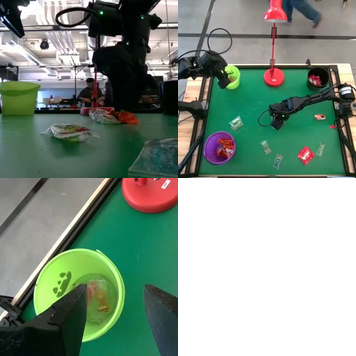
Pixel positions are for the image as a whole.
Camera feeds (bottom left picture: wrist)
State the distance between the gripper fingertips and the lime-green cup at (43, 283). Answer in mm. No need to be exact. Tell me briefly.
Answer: The fingertips are 227 mm from the lime-green cup at (43, 283).
